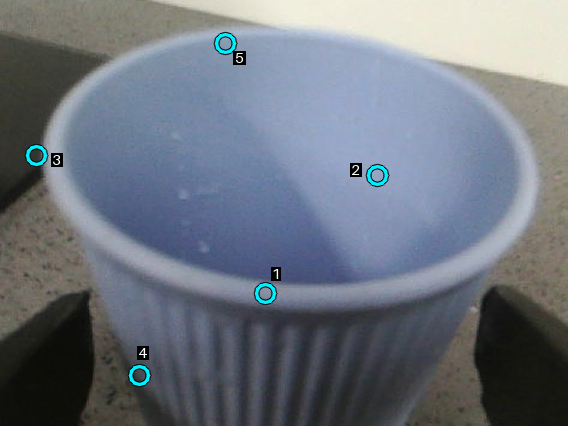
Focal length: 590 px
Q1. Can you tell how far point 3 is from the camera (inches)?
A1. Estimated at 10.3 inches.

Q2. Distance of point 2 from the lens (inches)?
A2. 5.3 inches from the camera.

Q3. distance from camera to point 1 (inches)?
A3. Its depth is about 2.9 inches.

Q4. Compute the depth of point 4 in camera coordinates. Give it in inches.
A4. 4.1 inches from the camera.

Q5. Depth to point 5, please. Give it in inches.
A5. About 5.1 inches.

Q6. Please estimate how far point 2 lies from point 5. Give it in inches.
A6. My estimate is 1.8 inches.

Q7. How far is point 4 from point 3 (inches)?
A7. I get 7.3 inches.

